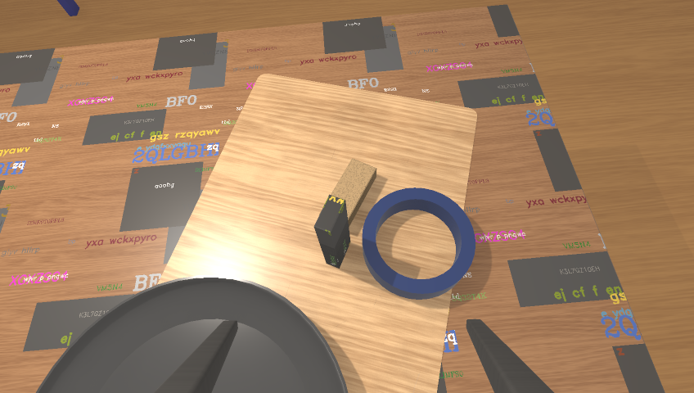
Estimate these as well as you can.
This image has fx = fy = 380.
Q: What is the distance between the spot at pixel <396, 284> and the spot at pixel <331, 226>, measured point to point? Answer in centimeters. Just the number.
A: 9
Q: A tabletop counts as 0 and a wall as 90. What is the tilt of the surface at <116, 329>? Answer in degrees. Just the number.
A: 34
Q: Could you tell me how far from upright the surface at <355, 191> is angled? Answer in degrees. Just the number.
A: 90
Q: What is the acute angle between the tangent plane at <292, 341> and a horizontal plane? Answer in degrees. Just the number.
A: 24
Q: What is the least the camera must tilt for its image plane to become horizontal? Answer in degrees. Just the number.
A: 27
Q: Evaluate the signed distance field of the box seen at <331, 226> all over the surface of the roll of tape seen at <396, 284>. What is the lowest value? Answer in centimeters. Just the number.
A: 1
